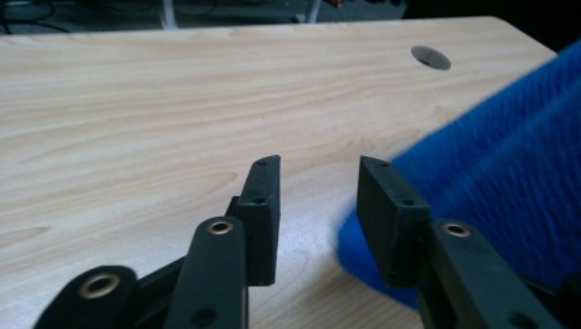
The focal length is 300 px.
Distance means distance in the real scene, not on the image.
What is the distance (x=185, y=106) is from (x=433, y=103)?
0.228 metres

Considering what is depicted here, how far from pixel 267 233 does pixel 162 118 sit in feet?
0.529

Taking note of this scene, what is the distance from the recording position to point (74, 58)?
0.739 feet

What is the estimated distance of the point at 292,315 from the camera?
0.144 m

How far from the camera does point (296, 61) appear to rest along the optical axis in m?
0.285

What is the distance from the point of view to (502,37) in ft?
1.450

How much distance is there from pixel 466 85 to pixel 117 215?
35.0 centimetres

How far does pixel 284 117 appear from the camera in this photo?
232 mm

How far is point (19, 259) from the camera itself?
0.135 metres

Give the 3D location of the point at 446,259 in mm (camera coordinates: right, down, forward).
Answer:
(32, 19, 60)

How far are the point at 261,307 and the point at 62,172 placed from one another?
0.133 m

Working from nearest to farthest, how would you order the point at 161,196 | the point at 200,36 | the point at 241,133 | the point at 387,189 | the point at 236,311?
the point at 236,311
the point at 387,189
the point at 161,196
the point at 241,133
the point at 200,36

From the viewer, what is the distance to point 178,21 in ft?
4.751

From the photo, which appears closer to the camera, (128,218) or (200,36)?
(128,218)

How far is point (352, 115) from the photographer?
0.822ft

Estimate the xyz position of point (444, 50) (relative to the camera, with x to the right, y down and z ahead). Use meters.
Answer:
(0.193, -0.144, 0.371)

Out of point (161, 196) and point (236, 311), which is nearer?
point (236, 311)

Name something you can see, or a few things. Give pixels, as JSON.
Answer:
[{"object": "cloth", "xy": [509, 170]}]
